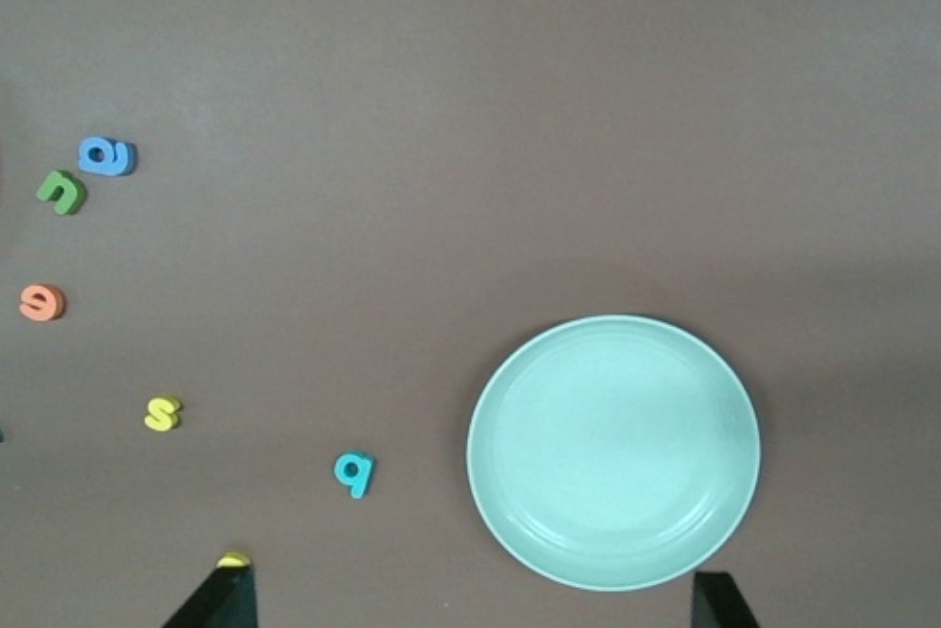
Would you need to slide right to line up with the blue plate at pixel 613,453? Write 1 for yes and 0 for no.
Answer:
1
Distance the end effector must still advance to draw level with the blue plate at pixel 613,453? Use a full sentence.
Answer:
Along where the gripper points, the separation between its tips and the blue plate at pixel 613,453 is 35.6 cm.
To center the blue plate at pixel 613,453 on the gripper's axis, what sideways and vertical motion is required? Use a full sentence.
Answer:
To line the gripper up with the blue plate at pixel 613,453 in its own frame, it should move 7.3 cm to the right and 7.8 cm down.
